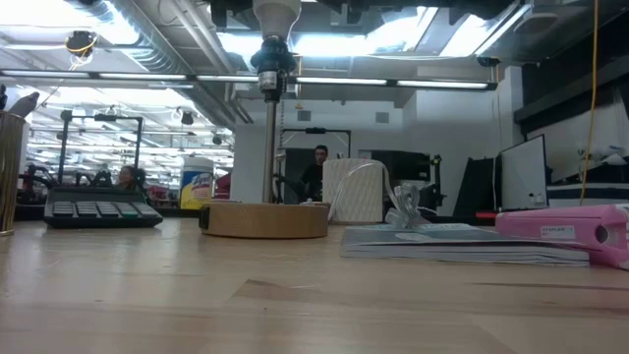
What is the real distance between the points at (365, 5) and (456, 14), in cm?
10.8
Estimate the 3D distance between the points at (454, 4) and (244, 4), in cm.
25.8
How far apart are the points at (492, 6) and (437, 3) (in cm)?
6.5
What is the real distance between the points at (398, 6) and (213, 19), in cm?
24.8
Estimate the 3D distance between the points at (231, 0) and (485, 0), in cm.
30.9
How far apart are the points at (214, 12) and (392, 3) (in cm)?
23.1
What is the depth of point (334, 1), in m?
0.410
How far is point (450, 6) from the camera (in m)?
0.391
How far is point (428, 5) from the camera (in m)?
0.391
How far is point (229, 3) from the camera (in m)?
0.415
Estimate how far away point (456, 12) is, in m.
0.373
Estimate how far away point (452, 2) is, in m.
0.381
